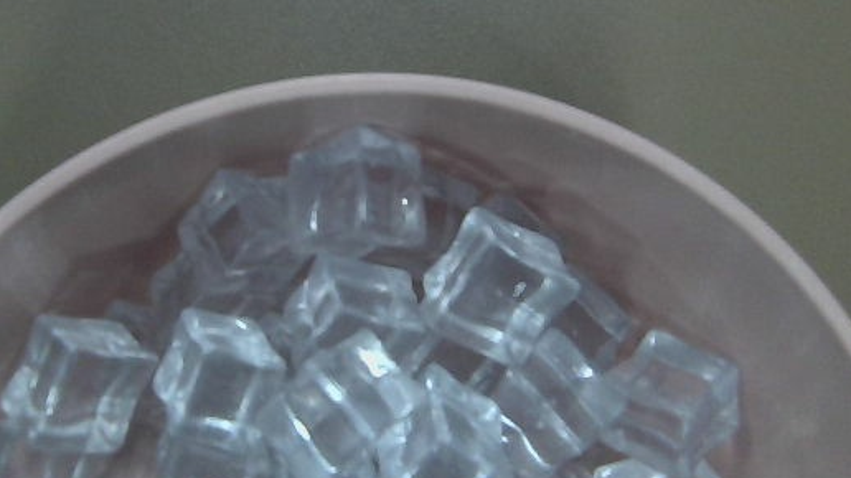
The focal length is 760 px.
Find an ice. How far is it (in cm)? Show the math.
Position in the image: (79, 381)
Endpoints: (50, 445), (104, 321)
Span in the image = √((104 − 50)² + (445 − 321)²) = 135 px
Physical span ≈ 2.9 cm
Depth = focal length × physical span / span in the image = 760 × 2.9 / 135 = 16.3 cm
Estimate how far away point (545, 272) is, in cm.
16.6
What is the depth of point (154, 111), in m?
0.227
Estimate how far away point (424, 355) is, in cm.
16.4
